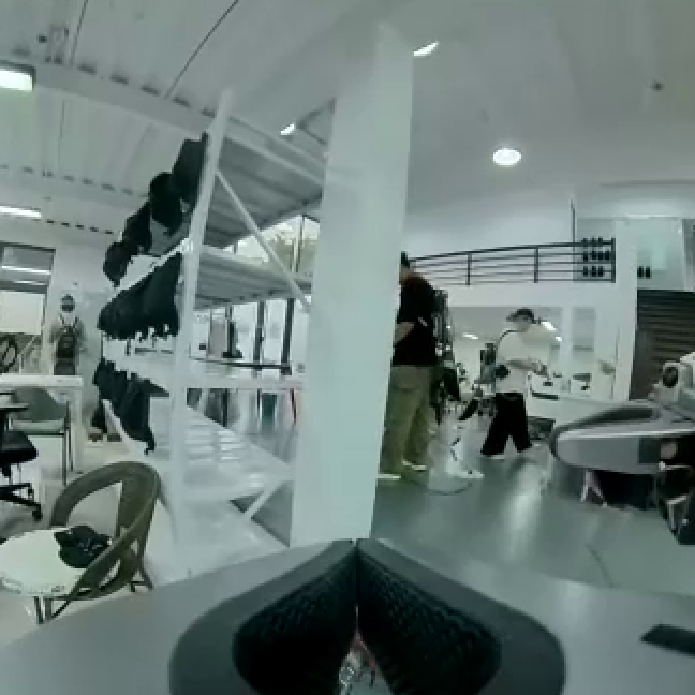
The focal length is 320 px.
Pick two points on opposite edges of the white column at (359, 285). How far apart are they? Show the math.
Real size: about 30.9 cm
Endpoints: (315, 282), (396, 289)
Apparent size = sqrt((396 - 315)^2 + (289 - 282)^2) = 81 px
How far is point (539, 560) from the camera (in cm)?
135.2
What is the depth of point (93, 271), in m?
3.78
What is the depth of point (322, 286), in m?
1.15
